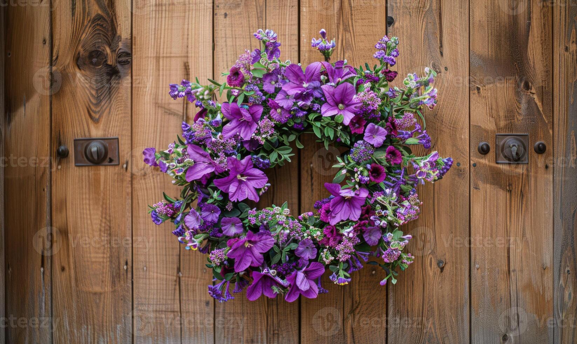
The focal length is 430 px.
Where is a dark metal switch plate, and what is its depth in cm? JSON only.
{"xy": [96, 151], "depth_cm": 68.1}
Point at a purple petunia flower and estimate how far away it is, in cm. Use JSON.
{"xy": [242, 180], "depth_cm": 59.5}
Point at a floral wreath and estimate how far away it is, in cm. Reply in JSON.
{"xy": [265, 144], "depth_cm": 61.1}
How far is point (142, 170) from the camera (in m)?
0.693
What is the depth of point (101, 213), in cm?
69.5
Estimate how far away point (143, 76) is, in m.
0.694
